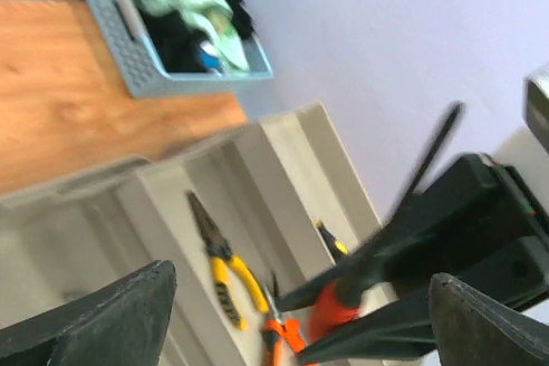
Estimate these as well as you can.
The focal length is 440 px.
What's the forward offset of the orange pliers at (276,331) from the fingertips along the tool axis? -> approx. 5.5 inches
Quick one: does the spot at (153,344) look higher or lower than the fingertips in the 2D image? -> lower
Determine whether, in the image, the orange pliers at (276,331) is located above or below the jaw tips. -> below
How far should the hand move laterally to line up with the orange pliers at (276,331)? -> left by 1.2 inches
